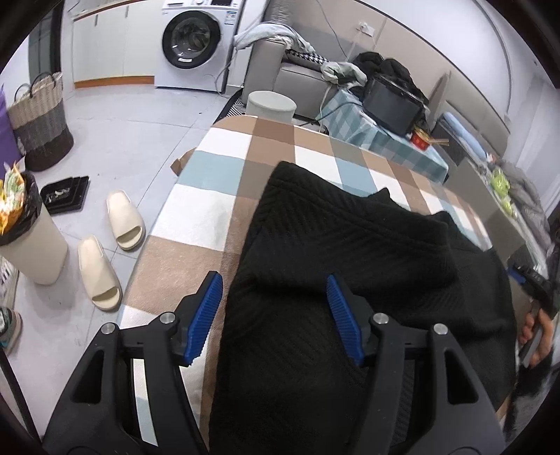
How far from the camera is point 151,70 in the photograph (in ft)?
4.73

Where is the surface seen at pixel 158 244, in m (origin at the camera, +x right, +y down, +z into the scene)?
(-0.107, 0.021, 0.180)

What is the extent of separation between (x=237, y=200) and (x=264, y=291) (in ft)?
0.39

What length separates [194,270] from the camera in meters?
0.18

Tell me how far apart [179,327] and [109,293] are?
2.271ft

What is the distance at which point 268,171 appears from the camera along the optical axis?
0.28 m

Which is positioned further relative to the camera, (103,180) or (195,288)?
(103,180)

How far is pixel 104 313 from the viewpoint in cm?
49.4

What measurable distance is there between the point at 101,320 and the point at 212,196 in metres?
0.65

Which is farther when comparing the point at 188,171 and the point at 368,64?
the point at 368,64

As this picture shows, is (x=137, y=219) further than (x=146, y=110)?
No

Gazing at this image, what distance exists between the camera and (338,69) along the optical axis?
118.7 centimetres

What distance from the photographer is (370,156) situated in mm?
397

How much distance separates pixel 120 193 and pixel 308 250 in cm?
88.5

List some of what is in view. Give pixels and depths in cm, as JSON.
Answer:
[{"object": "soft checked tablecloth", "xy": [210, 210], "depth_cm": 21.9}]

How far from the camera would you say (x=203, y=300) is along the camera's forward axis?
87 millimetres

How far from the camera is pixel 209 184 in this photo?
0.791 feet

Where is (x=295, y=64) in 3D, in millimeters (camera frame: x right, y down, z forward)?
(167, -1198, 1307)
